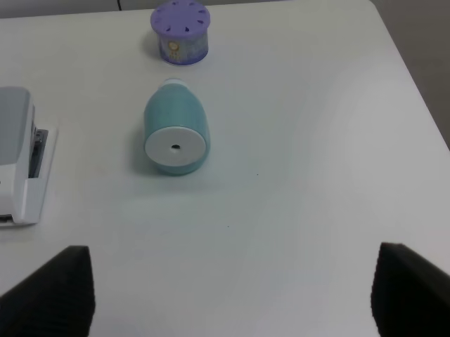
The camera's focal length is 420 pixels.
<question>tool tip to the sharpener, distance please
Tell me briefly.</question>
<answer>It's 28.4 cm.</answer>
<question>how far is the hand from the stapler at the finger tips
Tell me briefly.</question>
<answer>That's about 33.9 cm.</answer>
